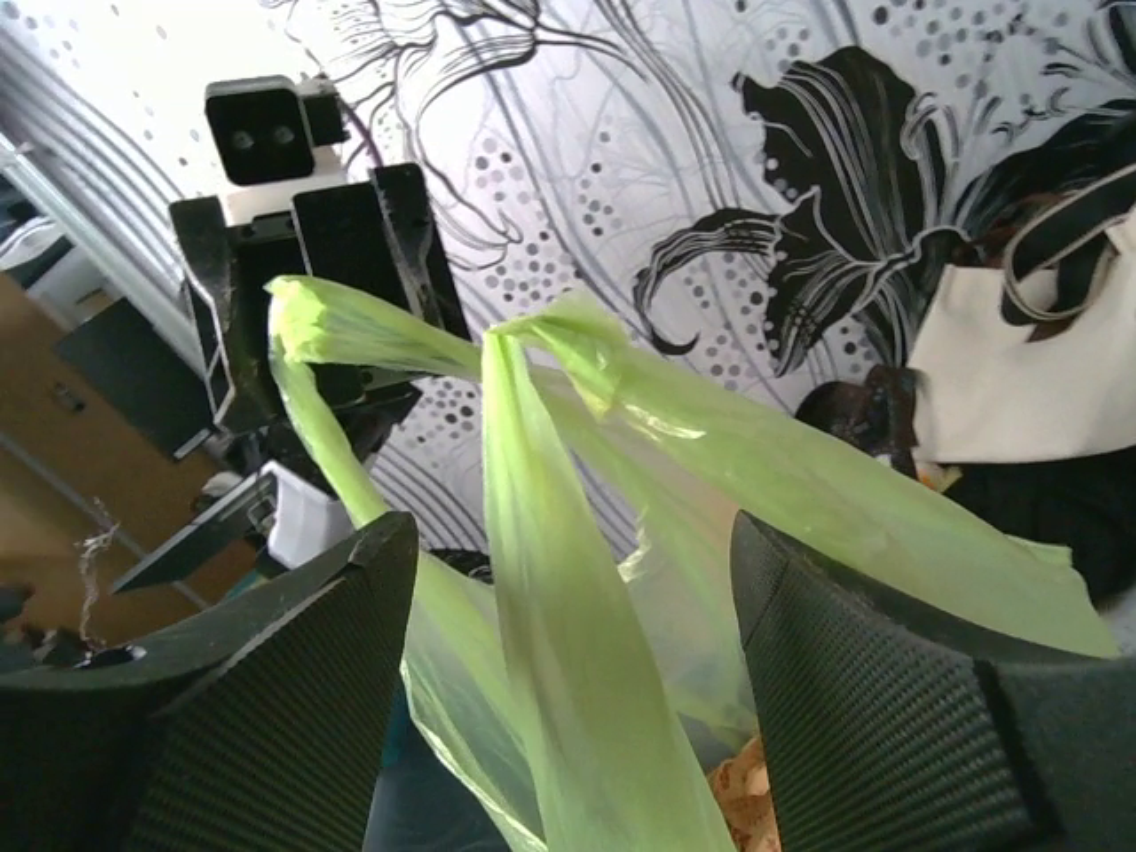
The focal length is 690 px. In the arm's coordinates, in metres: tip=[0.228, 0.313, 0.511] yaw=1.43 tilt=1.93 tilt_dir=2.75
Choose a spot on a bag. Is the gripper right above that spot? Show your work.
Bag: at (565, 682)
Where the gripper would land: (596, 553)
Error right in the picture ≈ -0.021 m
Error up in the picture ≈ -0.011 m
Picture right, in the arm's axes = (cos(yaw), sin(yaw)) = (cos(1.43), sin(1.43)) = (0.140, 0.990)
Picture up, in the arm's axes = (-sin(yaw), cos(yaw)) = (-0.990, 0.140)
Move = error right × picture right + error up × picture up = -0.021 × (0.140, 0.990) + (-0.011) × (-0.990, 0.140) = (0.008, -0.022) m
Target = tip + move = (0.228, 0.313) + (0.008, -0.022) = (0.236, 0.291) m
Distance to move = √(0.008² + (-0.022)²) = 0.023 m
Lined up (within 0.02 m)? 0.023 ≥ 0.02, so no
